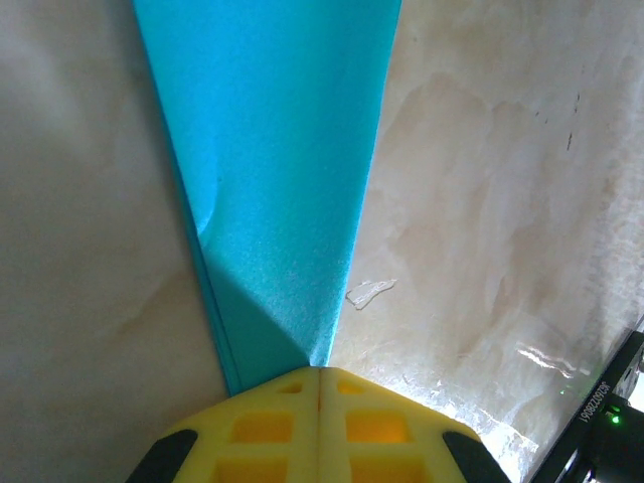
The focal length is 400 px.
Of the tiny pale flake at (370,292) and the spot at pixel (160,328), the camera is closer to the spot at pixel (160,328).
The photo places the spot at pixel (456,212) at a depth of 0.114m.
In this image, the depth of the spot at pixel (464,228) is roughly 0.119m.
